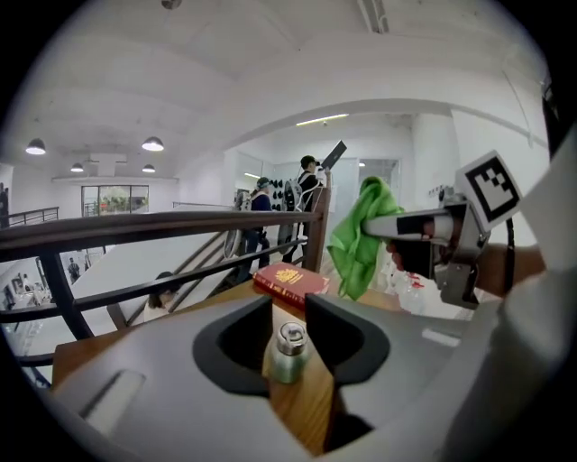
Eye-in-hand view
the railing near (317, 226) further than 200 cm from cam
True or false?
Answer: False
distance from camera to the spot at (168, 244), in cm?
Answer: 134.5 cm or so.
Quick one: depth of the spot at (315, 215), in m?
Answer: About 1.195 m.
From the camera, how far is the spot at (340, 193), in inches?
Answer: It's roughly 116.2 in from the lens.
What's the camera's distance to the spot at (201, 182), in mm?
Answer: Somewhere near 2995 mm.
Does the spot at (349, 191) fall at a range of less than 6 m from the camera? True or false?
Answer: True
